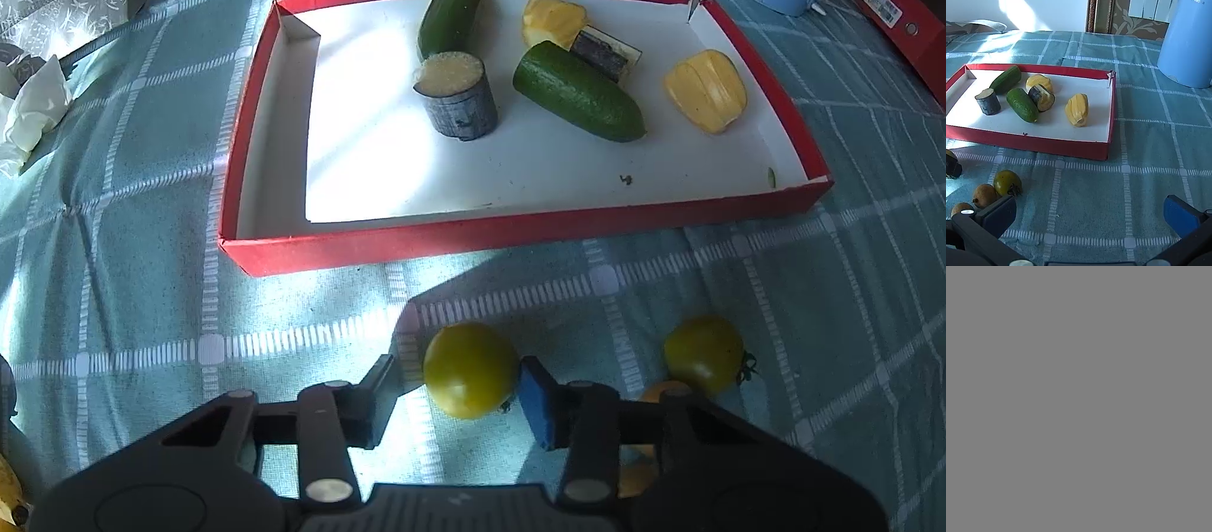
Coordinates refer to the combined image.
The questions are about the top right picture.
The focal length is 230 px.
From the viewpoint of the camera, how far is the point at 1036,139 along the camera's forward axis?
302 millimetres

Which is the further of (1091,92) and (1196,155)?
(1091,92)

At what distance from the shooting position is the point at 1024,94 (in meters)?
0.371

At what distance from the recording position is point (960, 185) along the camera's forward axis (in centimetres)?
28.1

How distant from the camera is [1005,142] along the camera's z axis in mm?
318

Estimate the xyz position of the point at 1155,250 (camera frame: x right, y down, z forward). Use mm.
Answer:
(86, 134, 232)

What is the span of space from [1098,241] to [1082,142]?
4.87 inches

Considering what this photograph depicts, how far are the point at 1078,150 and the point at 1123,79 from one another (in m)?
0.240

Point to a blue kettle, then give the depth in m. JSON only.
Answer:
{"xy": [1198, 33], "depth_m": 0.418}

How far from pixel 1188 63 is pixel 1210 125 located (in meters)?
0.159

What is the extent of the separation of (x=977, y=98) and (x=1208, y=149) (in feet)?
1.281

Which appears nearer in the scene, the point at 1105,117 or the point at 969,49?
the point at 1105,117

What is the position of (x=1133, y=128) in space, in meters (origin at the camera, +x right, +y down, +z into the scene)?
(0.088, -0.008, 0.374)

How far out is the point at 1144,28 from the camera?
70.9cm

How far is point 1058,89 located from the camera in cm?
43.3

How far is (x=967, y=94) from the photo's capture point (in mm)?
417

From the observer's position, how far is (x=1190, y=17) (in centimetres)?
41.2

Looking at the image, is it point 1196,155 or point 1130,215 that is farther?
point 1196,155
